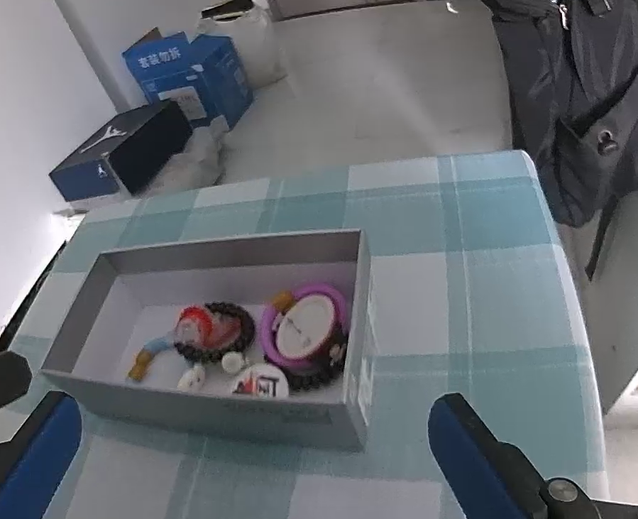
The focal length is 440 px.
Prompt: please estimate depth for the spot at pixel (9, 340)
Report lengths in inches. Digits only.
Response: 34.7

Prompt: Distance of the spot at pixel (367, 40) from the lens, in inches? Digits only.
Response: 68.3

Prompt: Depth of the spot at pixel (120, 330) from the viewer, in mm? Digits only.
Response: 287

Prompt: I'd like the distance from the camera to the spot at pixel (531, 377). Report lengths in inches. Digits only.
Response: 8.2

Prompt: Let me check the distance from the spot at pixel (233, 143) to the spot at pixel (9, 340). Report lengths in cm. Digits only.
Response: 89.8

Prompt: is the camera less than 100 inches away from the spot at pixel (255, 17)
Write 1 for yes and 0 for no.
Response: 1

